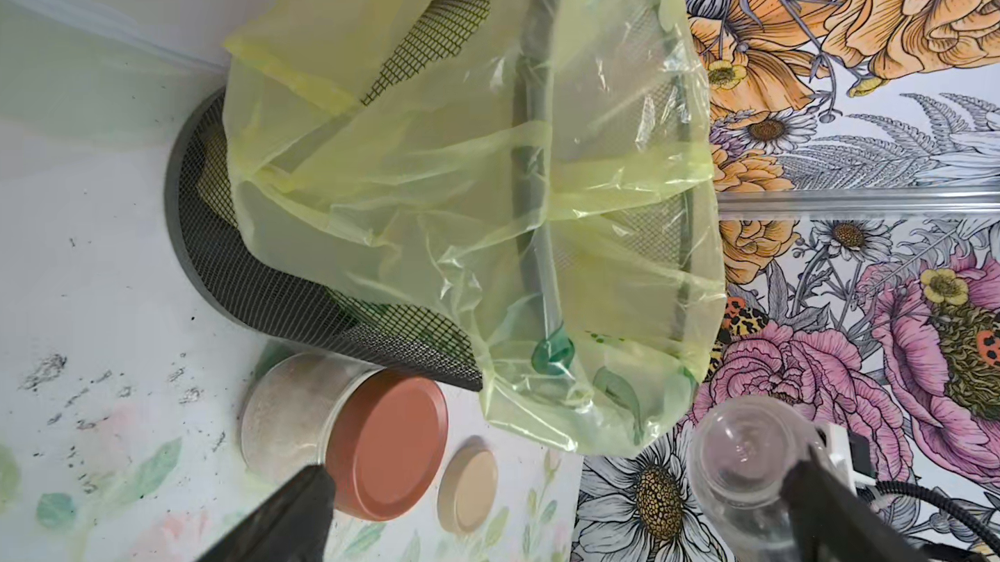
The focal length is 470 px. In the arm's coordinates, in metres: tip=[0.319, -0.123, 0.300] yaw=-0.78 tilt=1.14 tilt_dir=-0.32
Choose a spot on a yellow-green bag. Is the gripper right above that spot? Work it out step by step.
Yellow-green bag: pixel (499, 194)
Spot straight below the gripper: (33, 326)
Offset right in the picture ≈ 0.034 m
Offset up in the picture ≈ 0.058 m
Picture right, in the arm's axes = (cos(yaw), sin(yaw)) = (cos(-0.78), sin(-0.78)) = (0.711, -0.703)
Picture up, in the arm's axes = (-sin(yaw), cos(yaw)) = (0.703, 0.711)
Move = offset right · picture right + offset up · picture up = 0.034 · (0.711, -0.703) + 0.058 · (0.703, 0.711) = (0.065, 0.017) m
Target = tip + move = (0.319, -0.123) + (0.065, 0.017) = (0.384, -0.106) m
Length of the move = √(0.065² + 0.017²) = 0.067 m
Lined up (within 0.02 m)? 0.067 ≥ 0.02, so no
